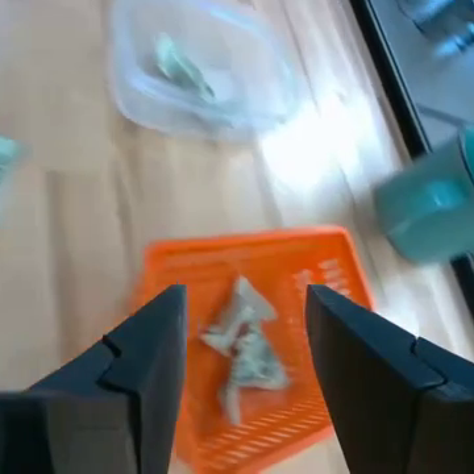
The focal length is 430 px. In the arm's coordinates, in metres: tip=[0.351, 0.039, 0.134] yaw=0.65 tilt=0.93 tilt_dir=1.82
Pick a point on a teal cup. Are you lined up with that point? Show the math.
Teal cup: at (457, 202)
Where the gripper would land if lowered straight down: (105, 381)
Gap right in the picture: about 0.246 m
Gap up in the picture: about 0.146 m
Picture right, in the arm's axes = (cos(yaw), sin(yaw)) = (cos(0.65), sin(0.65)) = (0.796, 0.605)
Picture up, in the arm's axes = (-sin(yaw), cos(yaw)) = (-0.605, 0.796)
Move = gap right * picture right + gap up * picture up = 0.246 * (0.796, 0.605) + 0.146 * (-0.605, 0.796) = (0.107, 0.265) m
New position = tip + move = (0.351, 0.039) + (0.107, 0.265) = (0.458, 0.304) m
Distance to move = sqrt(0.107^2 + 0.265^2) = 0.286 m
Lined up (within 0.02 m)? 0.286 >= 0.02, so no
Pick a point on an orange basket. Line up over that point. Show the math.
Orange basket: at (285, 258)
Where the gripper would land if lowered straight down: (105, 381)
Gap right in the picture: about 0.108 m
Gap up in the picture: about 0.086 m
Picture right, in the arm's axes = (cos(yaw), sin(yaw)) = (cos(0.65), sin(0.65)) = (0.796, 0.605)
Picture up, in the arm's axes = (-sin(yaw), cos(yaw)) = (-0.605, 0.796)
Move = gap right * picture right + gap up * picture up = 0.108 * (0.796, 0.605) + 0.086 * (-0.605, 0.796) = (0.034, 0.134) m
New position = tip + move = (0.351, 0.039) + (0.034, 0.134) = (0.385, 0.173) m
Distance to move = sqrt(0.034^2 + 0.134^2) = 0.138 m
Lined up to begin with (within 0.02 m)? 0.138 >= 0.02, so no
